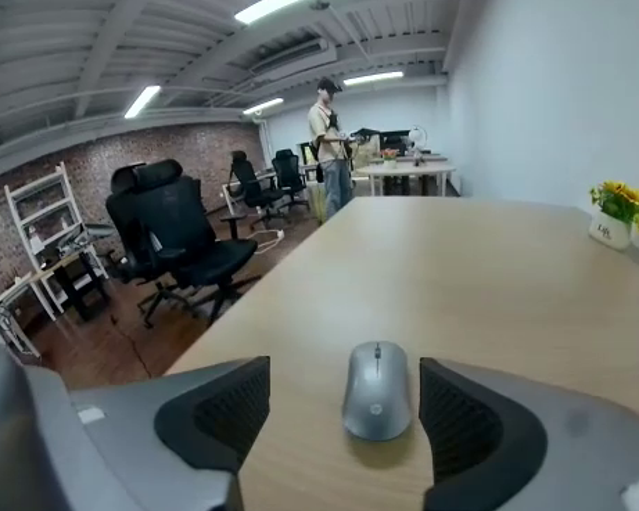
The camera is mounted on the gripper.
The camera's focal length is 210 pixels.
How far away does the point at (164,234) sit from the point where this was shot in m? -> 1.354 metres.
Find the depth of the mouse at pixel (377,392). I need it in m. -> 0.160 metres.
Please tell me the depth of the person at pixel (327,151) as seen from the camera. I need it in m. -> 2.265 metres.
